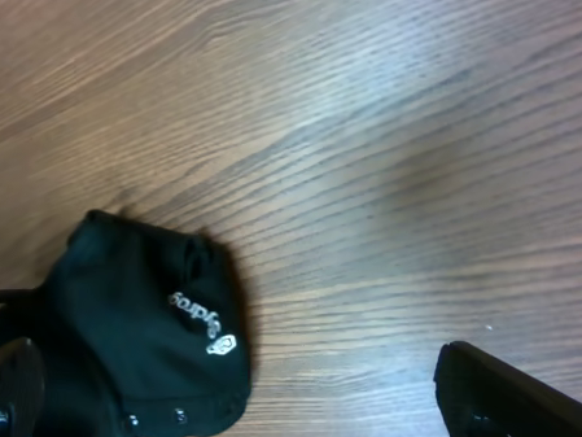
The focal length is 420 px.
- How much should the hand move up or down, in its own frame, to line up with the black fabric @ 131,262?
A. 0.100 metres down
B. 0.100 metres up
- A.
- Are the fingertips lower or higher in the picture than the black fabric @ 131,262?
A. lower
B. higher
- A.
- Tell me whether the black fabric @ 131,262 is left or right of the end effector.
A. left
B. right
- A.
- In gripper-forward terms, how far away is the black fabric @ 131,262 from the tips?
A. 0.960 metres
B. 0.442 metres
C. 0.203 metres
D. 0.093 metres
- C.
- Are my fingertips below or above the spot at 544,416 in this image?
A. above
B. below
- A.
